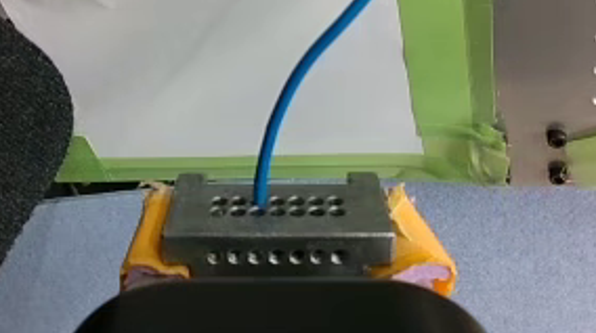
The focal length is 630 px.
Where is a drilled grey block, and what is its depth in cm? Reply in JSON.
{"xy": [322, 235], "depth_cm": 11.8}
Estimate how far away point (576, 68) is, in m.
0.318
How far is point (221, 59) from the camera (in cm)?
37.9
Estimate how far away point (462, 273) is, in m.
0.467
